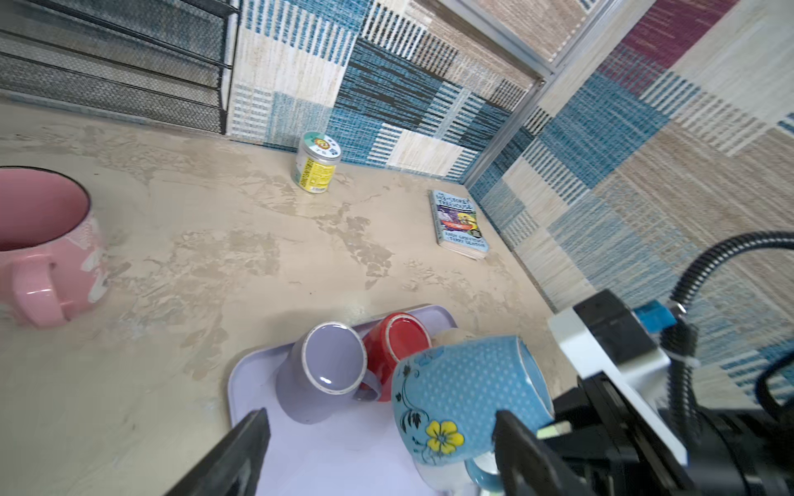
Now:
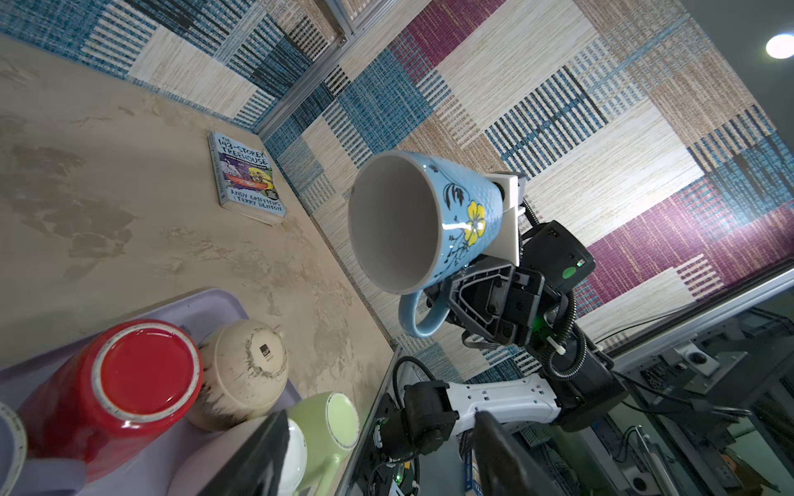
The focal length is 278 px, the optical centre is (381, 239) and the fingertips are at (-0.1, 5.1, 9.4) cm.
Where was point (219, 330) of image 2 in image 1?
[440, 333]
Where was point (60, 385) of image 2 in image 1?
[372, 338]
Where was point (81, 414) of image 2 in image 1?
[382, 355]
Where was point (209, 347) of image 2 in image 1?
[436, 341]
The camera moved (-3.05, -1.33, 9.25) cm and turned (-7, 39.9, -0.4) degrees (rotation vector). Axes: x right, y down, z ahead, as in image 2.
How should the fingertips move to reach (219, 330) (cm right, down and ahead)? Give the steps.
In image 1: (440, 333)
Lens distortion: small, but non-square pixels can throw off triangulation
Estimated depth ≈ 29.7 cm
Right of the camera ≈ -17.3 cm
Down from the camera ≈ 9.1 cm
From the fingertips = (right, down, depth) - fingertips = (-17.3, 9.1, 29.7) - (-0.1, 5.1, 9.4) = (-17.2, 4.0, 20.3) cm
Between the fingers? no
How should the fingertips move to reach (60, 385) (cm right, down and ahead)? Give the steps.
In image 1: (372, 338)
Lens distortion: small
With the camera's turn undone = (372, 338) rotated by (7, -39.9, 0.4) degrees = (138, 325)
Shift in x = 138 - 60 = 78 px
Pixels from centre = 138 - 381 = -243 px
Depth = (focal length * move right - pixels from centre * move ahead) / shift = (278 * (-3.05) - (-243) * 9.25) / 78 = (-847.9 - (-2247.75)) / 78 = 1399.85 / 78 = 17.9 cm
Right of the camera ≈ -20.7 cm
Down from the camera ≈ 8.9 cm
From the fingertips = (right, down, depth) - fingertips = (-20.7, 8.9, 17.9) - (-0.1, 5.1, 9.4) = (-20.6, 3.8, 8.5) cm
Between the fingers? no
